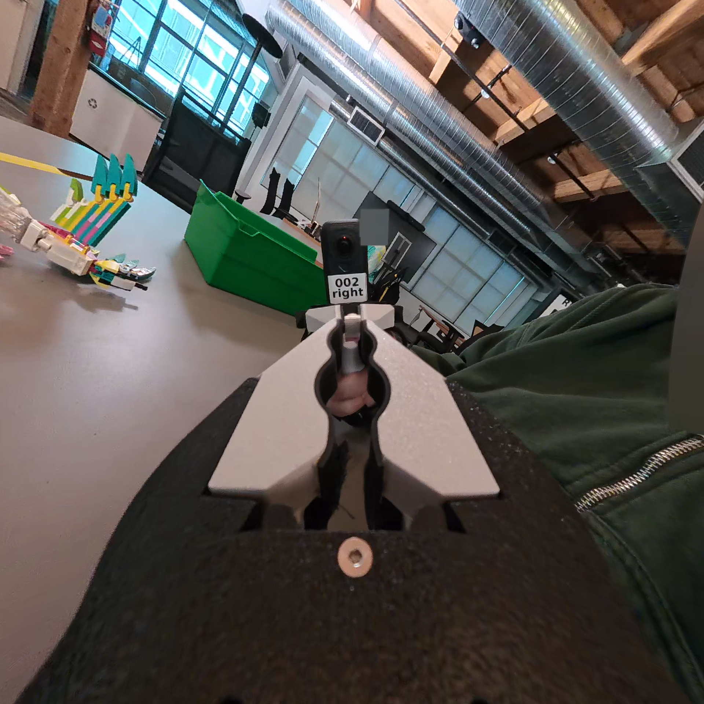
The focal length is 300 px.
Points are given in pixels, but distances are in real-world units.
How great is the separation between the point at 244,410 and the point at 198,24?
681.1cm

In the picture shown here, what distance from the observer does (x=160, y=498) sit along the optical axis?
62 mm

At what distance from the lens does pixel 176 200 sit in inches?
76.24

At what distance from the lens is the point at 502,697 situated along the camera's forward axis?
0.037m

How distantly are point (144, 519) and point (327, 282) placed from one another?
0.266 metres

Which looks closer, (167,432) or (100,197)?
(167,432)

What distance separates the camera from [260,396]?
0.088m

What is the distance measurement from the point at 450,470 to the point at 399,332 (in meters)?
0.203

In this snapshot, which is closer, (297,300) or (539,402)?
(539,402)

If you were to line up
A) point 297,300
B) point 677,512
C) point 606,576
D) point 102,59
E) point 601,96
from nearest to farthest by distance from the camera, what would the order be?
point 606,576 → point 677,512 → point 297,300 → point 601,96 → point 102,59

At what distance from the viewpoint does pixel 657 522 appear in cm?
14.1

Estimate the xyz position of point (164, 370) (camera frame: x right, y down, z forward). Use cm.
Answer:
(-14.7, 1.5, 23.2)

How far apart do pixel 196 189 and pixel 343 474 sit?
2281 mm

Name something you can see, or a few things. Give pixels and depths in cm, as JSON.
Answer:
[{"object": "green jacket sleeve", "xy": [552, 381], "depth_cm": 25.9}, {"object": "green bin", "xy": [251, 251], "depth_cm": 41.7}, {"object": "grey worktop", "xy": [114, 381], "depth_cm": 19.7}]

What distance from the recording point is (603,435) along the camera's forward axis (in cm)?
18.5

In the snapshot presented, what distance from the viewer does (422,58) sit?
4096 millimetres

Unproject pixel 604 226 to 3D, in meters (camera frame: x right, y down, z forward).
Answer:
(3.729, -1.858, 4.369)

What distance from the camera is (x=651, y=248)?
160.06 inches
